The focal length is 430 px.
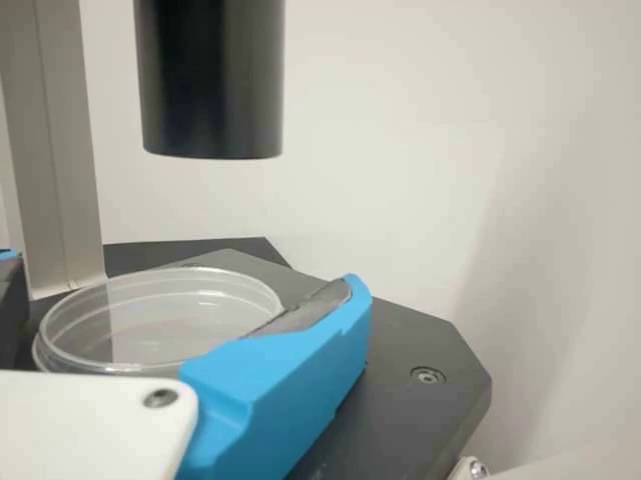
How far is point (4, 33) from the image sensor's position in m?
0.198

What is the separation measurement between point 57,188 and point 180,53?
0.157 m

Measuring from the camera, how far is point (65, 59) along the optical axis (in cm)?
22.1

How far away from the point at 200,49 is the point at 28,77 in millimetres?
146

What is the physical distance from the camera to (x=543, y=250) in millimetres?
274

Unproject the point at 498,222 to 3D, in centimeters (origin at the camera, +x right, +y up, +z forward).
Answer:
(12.0, 1.1, 29.8)

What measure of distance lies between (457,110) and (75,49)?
0.240 meters

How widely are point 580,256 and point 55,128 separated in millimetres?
296

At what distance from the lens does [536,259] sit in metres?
0.278

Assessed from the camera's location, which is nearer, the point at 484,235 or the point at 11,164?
the point at 11,164

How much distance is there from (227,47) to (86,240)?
0.148 metres

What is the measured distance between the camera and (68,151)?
0.765 feet

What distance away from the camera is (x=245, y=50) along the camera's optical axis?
120 mm

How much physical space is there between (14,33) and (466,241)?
28.8 centimetres

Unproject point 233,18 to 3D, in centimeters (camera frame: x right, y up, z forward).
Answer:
(-2.3, 5.8, 11.6)

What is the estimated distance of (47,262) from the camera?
19.7cm

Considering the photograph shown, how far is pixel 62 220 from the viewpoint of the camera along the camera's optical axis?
0.785 ft

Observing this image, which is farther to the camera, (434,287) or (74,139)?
(434,287)

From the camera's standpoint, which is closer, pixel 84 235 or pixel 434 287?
pixel 84 235

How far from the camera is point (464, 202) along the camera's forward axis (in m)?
0.317

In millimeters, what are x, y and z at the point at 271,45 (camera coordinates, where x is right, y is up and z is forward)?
(-14, 56, 126)
